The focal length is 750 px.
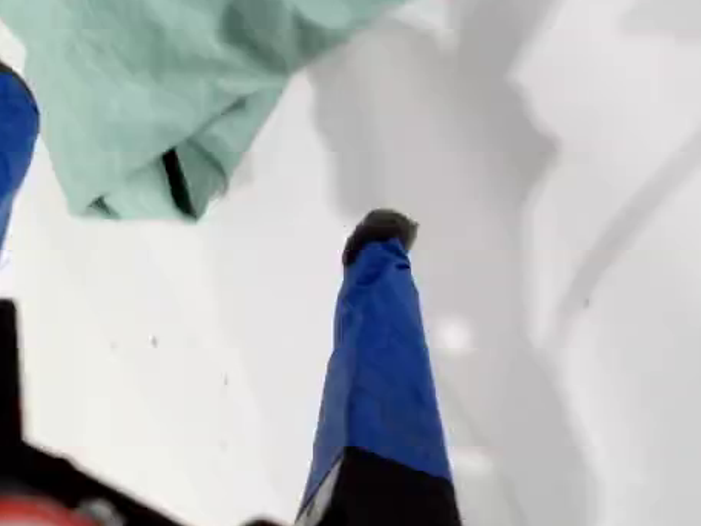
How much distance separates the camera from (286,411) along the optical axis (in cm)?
33.0

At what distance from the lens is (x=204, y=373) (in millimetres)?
341

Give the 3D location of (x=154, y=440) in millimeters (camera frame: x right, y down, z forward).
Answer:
(-96, 87, 364)

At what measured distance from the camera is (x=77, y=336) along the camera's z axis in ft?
1.188

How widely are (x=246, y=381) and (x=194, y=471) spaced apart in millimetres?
62

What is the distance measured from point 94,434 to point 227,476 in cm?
7.8

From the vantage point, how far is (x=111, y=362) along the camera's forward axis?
0.360 metres

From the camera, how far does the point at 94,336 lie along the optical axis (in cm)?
35.8

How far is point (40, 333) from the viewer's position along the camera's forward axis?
371 mm

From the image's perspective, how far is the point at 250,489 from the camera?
0.350 metres

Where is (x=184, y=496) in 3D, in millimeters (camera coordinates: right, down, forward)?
(-81, 115, 366)

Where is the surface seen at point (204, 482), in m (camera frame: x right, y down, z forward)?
(-0.070, 0.106, 0.359)

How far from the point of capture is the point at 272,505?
1.139 feet

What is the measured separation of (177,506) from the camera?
0.369 m
